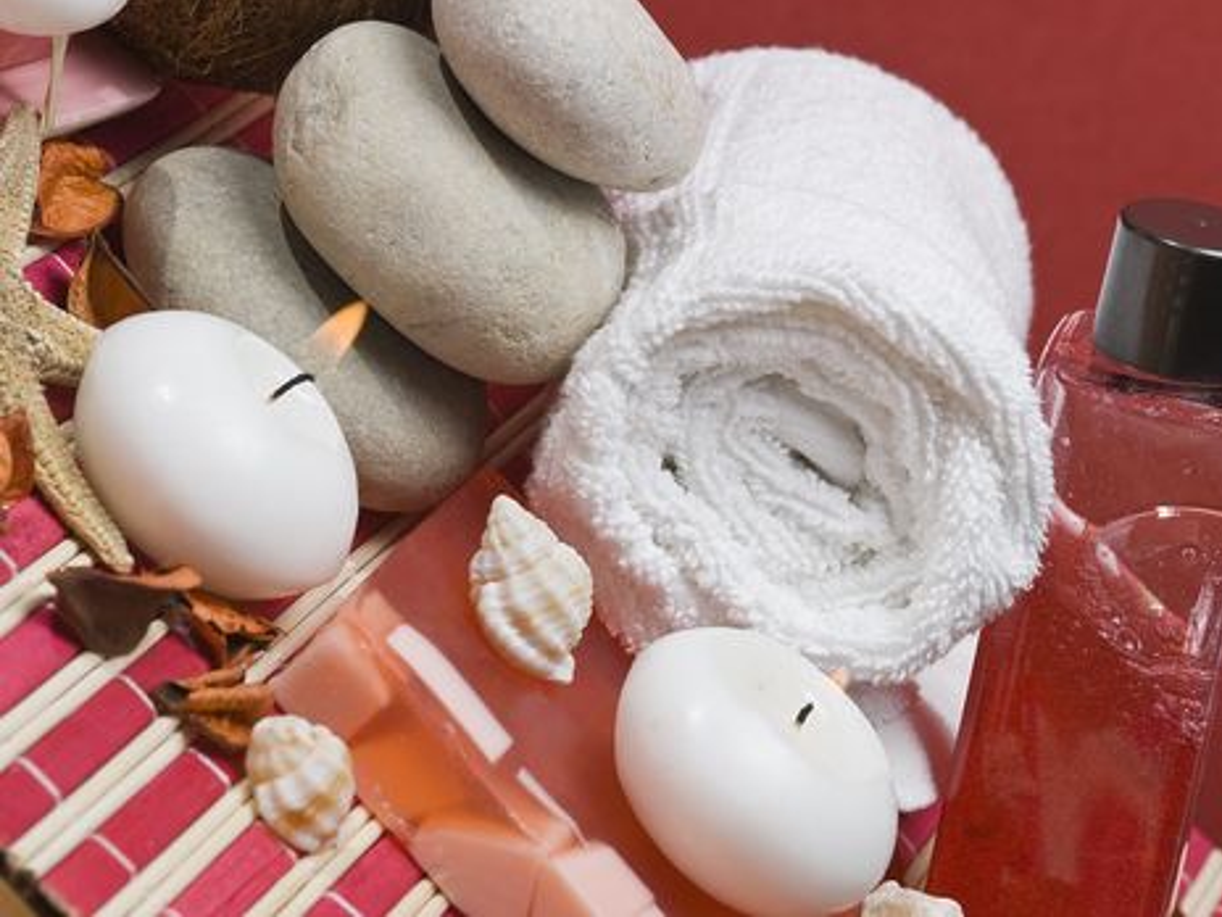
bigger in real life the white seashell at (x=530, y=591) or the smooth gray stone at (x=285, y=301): the smooth gray stone
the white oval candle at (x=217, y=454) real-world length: 0.053 m
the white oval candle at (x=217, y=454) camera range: 0.481 m
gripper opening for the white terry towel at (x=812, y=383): 0.101 m
